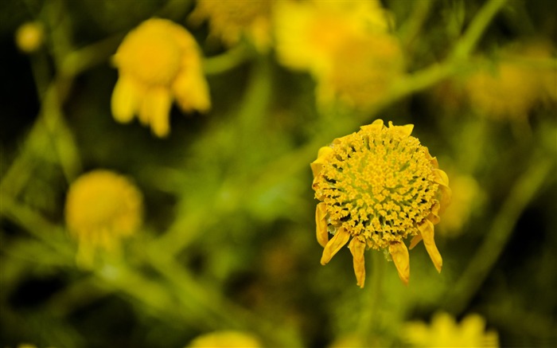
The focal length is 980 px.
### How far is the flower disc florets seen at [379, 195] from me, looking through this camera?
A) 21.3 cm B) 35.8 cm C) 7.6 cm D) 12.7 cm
D)

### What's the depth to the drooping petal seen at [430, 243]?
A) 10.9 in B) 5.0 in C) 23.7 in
B)

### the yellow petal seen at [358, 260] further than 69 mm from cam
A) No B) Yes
B)

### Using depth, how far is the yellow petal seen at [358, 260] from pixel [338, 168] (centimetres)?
1.3 cm.

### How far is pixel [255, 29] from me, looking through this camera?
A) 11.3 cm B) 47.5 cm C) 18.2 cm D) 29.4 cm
C)

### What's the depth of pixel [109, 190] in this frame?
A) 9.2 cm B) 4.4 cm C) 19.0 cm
C)

